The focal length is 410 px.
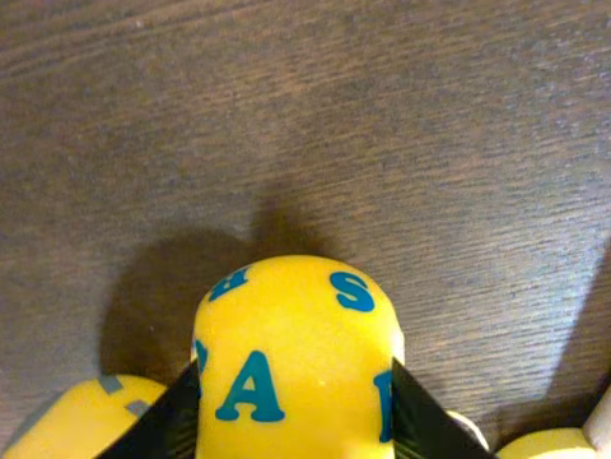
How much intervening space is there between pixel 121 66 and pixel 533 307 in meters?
0.139

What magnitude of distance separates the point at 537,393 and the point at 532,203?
2.37 inches

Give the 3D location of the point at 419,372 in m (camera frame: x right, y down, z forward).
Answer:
(0.036, 0.045, 0.131)

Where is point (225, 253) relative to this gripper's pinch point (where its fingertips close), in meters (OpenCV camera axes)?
(-0.022, -0.027, 0.034)

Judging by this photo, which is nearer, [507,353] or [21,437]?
[21,437]

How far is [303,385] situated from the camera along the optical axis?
7.4 cm

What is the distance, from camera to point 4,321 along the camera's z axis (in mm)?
146

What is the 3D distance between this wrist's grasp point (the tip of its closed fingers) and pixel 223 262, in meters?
0.048

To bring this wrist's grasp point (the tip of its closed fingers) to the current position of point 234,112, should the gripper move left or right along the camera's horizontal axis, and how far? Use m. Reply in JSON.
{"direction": "left", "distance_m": 0.018}

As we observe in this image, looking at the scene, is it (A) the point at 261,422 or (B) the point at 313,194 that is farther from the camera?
(B) the point at 313,194

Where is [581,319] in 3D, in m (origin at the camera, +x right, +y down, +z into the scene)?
(0.080, 0.026, 0.120)

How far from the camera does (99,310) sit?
14.0 centimetres

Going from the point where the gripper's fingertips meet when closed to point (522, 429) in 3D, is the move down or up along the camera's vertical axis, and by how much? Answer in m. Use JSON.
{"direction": "down", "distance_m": 0.030}

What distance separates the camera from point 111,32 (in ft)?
0.381

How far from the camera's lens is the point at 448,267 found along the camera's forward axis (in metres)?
0.121

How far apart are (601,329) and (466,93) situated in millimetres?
79

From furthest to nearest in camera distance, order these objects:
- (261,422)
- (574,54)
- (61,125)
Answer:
(61,125), (574,54), (261,422)

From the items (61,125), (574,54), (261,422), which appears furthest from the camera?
(61,125)

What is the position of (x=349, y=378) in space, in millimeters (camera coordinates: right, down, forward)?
(8, 27, 77)

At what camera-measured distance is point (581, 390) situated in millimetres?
126

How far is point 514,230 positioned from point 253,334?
0.081 metres

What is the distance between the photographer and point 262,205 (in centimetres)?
12.4

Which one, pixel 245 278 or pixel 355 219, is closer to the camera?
pixel 245 278

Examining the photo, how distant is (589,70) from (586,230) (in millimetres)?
42

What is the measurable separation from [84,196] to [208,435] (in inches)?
3.55

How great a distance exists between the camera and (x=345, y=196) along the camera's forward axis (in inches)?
4.72

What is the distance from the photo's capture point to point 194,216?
0.127 metres
